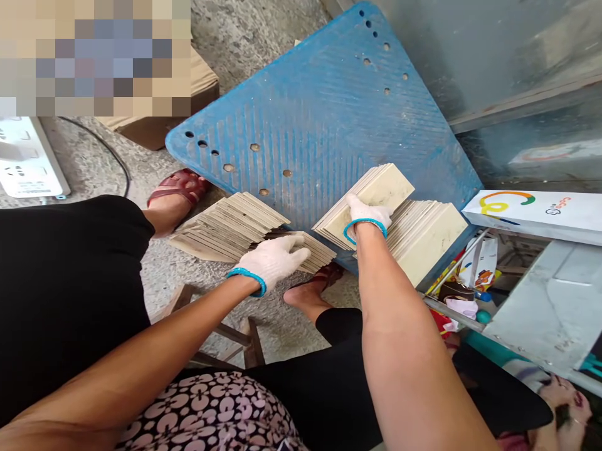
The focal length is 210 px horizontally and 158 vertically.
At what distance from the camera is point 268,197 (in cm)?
42.4

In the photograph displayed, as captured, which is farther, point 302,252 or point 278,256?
point 302,252

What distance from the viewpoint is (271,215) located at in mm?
388

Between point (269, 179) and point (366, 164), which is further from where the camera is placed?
point (366, 164)

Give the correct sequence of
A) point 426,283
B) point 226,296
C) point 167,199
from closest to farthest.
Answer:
point 226,296
point 167,199
point 426,283

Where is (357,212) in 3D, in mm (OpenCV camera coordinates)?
(102, -30, 371)

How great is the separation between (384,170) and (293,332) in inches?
29.53

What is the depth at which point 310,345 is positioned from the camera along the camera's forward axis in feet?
2.626

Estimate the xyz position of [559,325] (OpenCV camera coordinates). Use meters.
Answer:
(0.557, 0.284, 0.430)

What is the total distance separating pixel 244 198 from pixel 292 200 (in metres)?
0.110

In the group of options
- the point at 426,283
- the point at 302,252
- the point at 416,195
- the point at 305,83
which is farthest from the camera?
the point at 426,283

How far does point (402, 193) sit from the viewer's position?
474mm

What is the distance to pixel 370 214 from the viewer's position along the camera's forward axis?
0.366 meters

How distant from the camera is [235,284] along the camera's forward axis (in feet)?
0.867

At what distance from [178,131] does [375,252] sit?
39.6 centimetres

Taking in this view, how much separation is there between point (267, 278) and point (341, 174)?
338mm

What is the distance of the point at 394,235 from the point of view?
48.9 cm

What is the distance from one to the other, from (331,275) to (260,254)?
1.458ft

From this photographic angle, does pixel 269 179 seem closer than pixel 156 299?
Yes

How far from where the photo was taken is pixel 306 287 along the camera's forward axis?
66.8cm

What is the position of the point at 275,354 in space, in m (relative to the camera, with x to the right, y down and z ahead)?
(-0.085, 0.584, 0.752)

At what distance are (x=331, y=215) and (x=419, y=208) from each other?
23.4 centimetres

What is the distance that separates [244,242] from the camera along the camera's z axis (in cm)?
39.2
